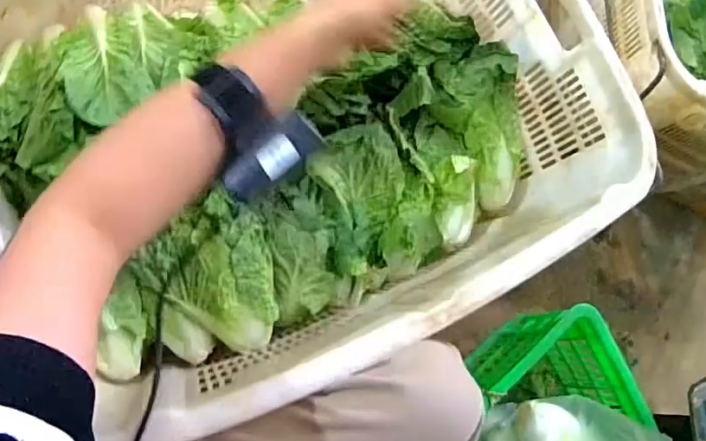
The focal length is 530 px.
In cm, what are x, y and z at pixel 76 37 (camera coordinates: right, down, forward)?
(-28.0, -18.1, 46.5)

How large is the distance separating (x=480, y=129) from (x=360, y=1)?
1.176ft

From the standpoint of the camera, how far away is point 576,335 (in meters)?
0.64

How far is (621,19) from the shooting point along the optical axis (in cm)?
69.8

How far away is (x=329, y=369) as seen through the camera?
0.40m

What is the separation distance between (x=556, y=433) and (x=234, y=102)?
1.668ft

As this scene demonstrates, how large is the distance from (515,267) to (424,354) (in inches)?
4.82

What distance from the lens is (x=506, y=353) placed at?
670 mm

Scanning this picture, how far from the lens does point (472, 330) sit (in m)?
0.84

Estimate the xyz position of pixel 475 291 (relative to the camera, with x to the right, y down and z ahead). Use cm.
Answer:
(10.5, 6.3, 44.6)

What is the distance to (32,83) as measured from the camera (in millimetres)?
444

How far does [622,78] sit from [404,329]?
38.1cm

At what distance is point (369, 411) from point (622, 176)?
399 millimetres

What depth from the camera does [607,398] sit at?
69.7 centimetres

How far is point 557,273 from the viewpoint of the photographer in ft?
3.05

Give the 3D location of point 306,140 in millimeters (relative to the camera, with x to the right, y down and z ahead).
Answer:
(-31, -53, 351)

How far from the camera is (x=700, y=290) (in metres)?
1.07
